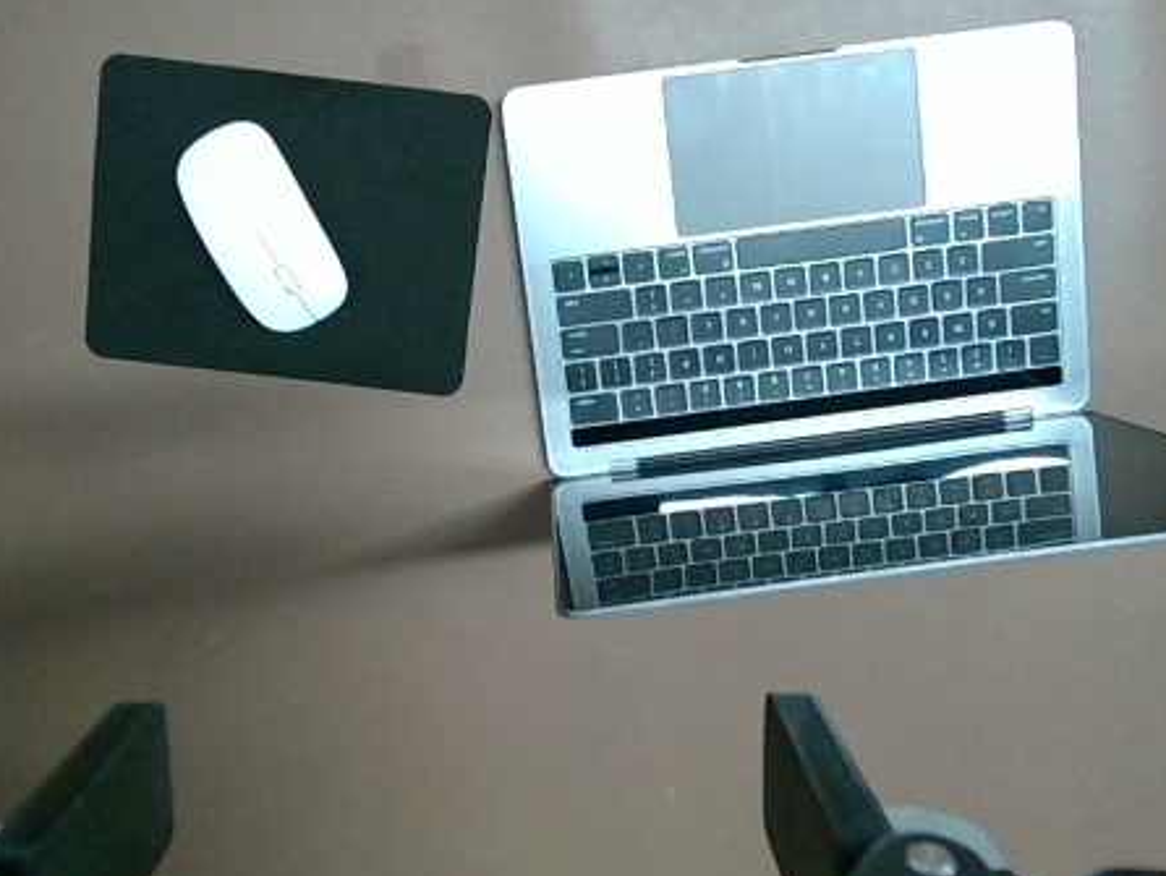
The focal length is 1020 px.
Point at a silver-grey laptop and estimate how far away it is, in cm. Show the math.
Location: (816, 254)
Edge pixels: (528, 316), (1080, 244)
Apparent size = √((1080 - 528)² + (316 - 244)²) = 557 px
True size ≈ 30.2 cm
Distance = focal length × true size / apparent size = 1020 × 30.2 / 557 = 55.3 cm
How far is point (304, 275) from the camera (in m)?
0.527
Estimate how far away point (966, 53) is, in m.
0.531
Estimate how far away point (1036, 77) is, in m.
0.533
